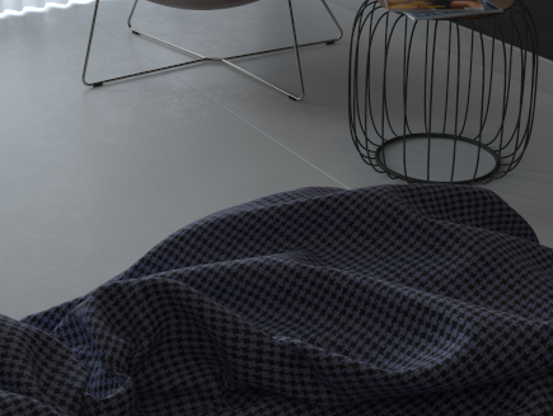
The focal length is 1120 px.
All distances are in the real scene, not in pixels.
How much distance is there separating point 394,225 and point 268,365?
27 cm

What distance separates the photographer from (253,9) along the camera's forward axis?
4134 millimetres

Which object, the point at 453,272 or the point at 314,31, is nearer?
the point at 453,272

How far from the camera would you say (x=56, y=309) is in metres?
1.24

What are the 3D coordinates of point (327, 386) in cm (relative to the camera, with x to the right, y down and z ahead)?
(5, 17, 112)

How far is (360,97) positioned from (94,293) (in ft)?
7.51

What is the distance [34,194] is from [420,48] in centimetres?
152

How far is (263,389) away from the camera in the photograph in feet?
3.82

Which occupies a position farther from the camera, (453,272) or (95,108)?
(95,108)

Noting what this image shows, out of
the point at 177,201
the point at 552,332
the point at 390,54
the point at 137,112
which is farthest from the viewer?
the point at 390,54

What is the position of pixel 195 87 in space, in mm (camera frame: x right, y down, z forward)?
(-246, -367, 3419)

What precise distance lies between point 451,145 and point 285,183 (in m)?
0.50

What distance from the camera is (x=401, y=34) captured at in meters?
3.86

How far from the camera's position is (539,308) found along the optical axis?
1.23 metres

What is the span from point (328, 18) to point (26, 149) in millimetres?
1443

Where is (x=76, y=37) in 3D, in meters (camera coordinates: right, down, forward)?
(-0.69, -0.59, 3.85)

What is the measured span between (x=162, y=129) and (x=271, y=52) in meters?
0.70

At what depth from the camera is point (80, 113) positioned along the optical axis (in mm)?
3228

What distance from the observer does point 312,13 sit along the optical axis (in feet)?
13.4

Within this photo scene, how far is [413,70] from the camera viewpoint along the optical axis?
11.6 ft

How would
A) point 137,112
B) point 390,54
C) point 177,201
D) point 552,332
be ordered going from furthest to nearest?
point 390,54 → point 137,112 → point 177,201 → point 552,332

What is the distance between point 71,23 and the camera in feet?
13.1

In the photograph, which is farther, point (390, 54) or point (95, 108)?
point (390, 54)
